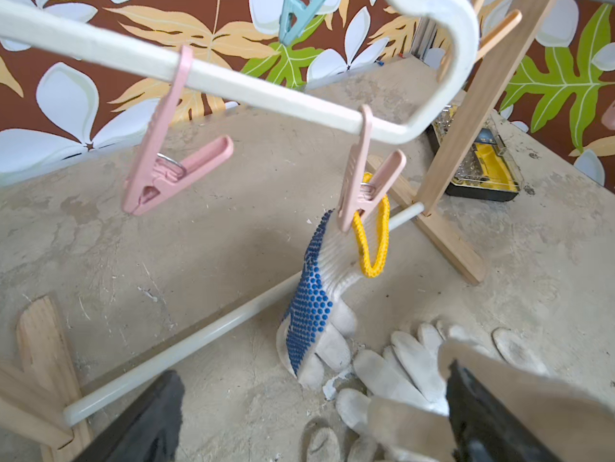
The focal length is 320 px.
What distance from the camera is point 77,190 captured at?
401 millimetres

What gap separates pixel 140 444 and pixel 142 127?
50.1 cm

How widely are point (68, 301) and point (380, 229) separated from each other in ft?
1.039

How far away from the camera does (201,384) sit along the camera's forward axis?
30.6 cm

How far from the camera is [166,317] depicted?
33.3 cm

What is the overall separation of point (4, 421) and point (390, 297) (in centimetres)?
32.1

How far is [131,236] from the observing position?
377 mm

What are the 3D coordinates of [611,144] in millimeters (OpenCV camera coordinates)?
(554, -148, 557)

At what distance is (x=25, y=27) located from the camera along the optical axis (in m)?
0.095

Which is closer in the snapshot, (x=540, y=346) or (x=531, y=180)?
(x=540, y=346)

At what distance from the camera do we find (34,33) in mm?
96

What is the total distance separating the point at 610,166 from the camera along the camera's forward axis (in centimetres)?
57.3

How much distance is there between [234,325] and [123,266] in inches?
5.51

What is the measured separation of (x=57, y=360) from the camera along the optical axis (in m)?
0.292

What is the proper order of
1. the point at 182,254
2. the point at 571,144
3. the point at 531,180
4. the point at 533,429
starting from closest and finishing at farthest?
1. the point at 533,429
2. the point at 182,254
3. the point at 531,180
4. the point at 571,144

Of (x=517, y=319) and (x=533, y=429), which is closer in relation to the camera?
(x=533, y=429)

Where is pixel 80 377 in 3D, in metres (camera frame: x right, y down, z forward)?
(-0.196, 0.118, 0.298)

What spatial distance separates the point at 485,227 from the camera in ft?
1.480

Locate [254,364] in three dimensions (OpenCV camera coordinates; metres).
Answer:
(-0.049, 0.117, 0.320)

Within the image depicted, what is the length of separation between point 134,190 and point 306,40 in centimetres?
51.9

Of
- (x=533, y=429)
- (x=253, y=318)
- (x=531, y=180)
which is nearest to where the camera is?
(x=533, y=429)

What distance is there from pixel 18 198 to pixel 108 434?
433 millimetres

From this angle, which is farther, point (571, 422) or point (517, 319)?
point (517, 319)
